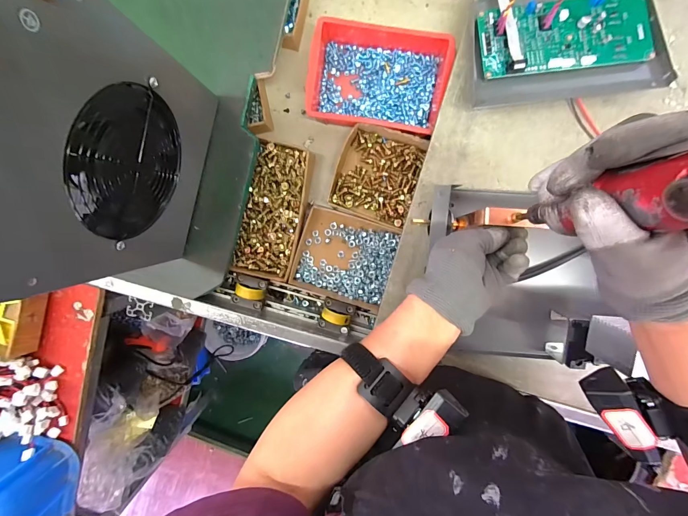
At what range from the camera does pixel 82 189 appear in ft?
0.843

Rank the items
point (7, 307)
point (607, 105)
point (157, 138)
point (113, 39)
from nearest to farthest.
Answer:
1. point (113, 39)
2. point (157, 138)
3. point (607, 105)
4. point (7, 307)

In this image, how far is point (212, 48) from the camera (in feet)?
1.393

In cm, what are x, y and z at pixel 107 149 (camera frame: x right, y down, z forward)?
(-20.7, -9.5, 27.1)

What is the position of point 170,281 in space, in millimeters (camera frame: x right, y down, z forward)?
(-263, 36, 470)

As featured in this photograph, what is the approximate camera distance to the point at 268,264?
51.2 centimetres

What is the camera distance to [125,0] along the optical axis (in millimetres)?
413

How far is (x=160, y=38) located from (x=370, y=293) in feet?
1.547

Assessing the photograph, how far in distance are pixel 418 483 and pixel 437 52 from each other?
0.541 metres

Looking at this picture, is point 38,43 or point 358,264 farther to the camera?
point 358,264

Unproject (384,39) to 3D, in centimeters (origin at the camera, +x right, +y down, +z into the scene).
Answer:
(6.2, -33.1, 47.1)

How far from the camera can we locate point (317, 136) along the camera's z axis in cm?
51.5

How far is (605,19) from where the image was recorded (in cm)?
37.5

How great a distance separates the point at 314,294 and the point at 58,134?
1.197 ft

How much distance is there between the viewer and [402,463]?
0.639 ft

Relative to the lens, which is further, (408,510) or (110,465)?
(110,465)

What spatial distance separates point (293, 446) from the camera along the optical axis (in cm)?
24.2

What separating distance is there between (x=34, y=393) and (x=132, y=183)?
0.426 metres

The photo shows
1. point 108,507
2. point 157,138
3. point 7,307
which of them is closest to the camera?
point 157,138

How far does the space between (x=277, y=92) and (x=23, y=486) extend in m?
0.709

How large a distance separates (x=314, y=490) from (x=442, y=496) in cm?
11.5

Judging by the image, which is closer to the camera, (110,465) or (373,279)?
(373,279)

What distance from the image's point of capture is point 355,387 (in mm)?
259
